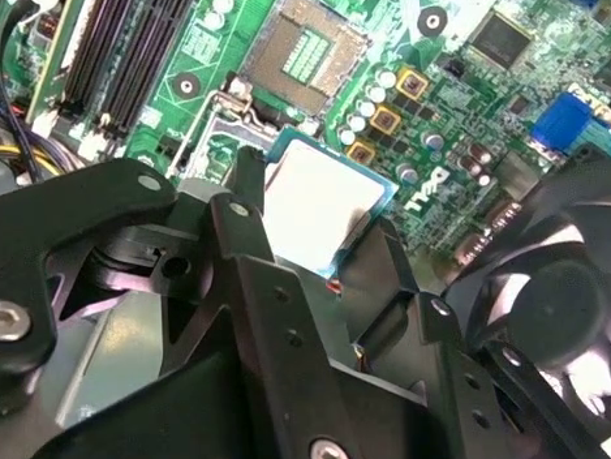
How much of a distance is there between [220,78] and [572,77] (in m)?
0.151

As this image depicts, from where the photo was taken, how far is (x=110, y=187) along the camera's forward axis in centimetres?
9.7

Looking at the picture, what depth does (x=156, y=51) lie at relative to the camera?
21.4 cm

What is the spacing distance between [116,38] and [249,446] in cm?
19.1

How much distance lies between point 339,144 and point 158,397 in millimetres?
186

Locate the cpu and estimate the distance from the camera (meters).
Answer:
[325, 196], 0.148 meters

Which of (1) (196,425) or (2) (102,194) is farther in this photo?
(2) (102,194)

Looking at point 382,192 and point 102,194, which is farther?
point 382,192

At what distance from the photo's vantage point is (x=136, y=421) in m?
0.062

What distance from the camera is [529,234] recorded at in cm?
20.2

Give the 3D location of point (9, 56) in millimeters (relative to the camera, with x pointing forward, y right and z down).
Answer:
(212, -126, -74)

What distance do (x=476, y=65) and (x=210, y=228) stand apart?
16.6cm

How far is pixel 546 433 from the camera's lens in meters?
0.103

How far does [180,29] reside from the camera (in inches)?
8.28

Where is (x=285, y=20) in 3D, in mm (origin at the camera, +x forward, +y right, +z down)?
(209, -8, -84)

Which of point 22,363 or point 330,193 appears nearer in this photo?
point 22,363

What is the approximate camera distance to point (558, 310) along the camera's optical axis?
0.544 ft

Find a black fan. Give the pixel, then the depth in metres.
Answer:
[588, 300], 0.158 metres

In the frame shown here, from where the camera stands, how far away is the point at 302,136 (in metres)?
0.140
